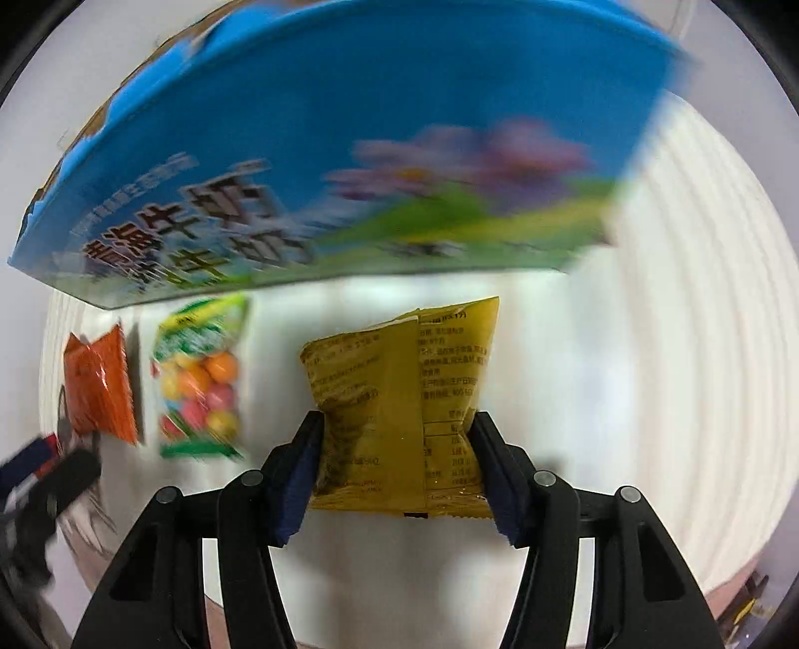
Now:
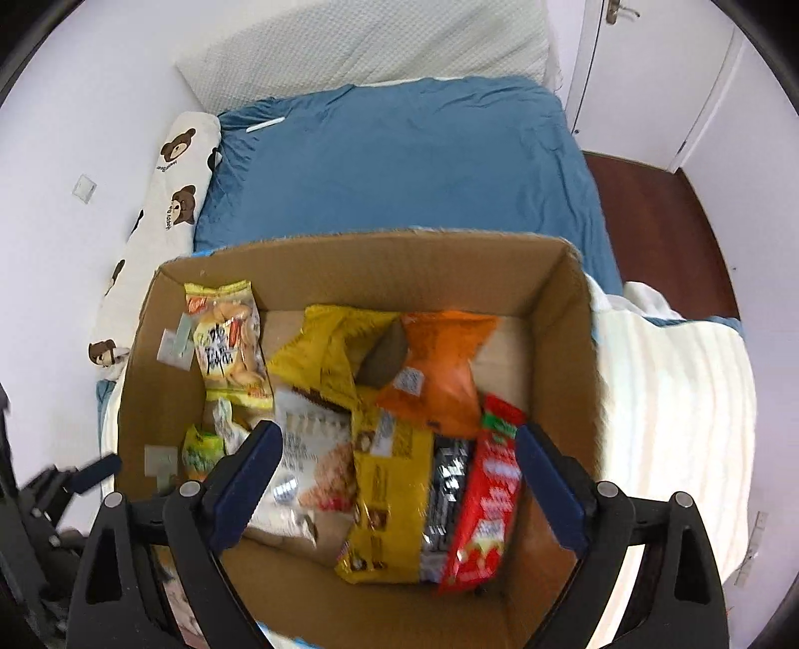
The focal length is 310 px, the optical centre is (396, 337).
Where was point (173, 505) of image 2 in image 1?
on the gripper
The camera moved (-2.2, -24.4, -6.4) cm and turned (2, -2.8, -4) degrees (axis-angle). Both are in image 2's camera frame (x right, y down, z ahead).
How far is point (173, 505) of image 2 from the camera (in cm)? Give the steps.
Match in image 1: it moves with the camera, so can't triangulate
Estimated depth ≈ 5.6 cm
